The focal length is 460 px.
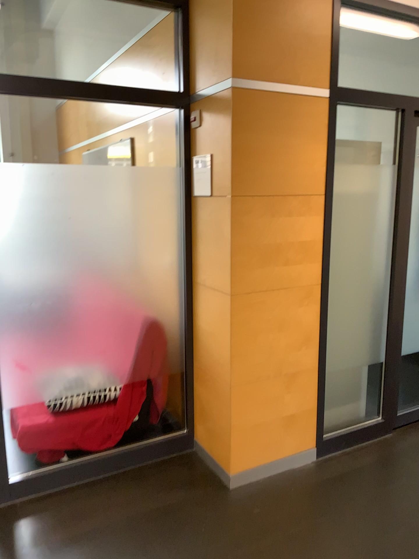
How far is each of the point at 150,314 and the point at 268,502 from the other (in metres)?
1.19

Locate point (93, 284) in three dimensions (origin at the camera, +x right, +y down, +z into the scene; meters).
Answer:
(-0.62, 0.06, 2.52)

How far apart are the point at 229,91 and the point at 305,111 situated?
1.50 feet

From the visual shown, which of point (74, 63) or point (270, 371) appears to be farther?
point (74, 63)

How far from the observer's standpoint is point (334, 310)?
291cm

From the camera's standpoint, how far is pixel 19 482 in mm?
2455

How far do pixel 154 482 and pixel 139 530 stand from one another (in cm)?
38

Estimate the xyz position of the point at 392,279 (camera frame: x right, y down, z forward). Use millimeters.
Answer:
(1143, 38, 2877)

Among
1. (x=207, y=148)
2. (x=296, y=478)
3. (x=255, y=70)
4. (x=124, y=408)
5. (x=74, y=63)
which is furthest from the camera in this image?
(x=74, y=63)

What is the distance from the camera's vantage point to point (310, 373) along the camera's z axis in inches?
107

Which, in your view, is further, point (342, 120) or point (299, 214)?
point (342, 120)

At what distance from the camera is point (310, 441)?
278 centimetres

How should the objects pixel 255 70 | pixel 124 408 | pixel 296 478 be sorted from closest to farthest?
pixel 255 70 < pixel 296 478 < pixel 124 408

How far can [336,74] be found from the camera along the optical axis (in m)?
2.53

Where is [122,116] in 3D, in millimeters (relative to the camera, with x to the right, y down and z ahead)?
(-690, -1258, 3705)

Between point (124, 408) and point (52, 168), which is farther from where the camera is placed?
point (124, 408)

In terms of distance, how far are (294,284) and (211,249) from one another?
0.50 meters

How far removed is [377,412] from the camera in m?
3.10

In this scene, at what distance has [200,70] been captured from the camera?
237cm

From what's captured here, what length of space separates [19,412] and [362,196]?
7.62 feet

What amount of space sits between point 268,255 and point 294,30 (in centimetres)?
112

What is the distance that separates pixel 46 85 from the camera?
7.34 ft

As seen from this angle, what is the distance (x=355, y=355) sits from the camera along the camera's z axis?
3.03 meters
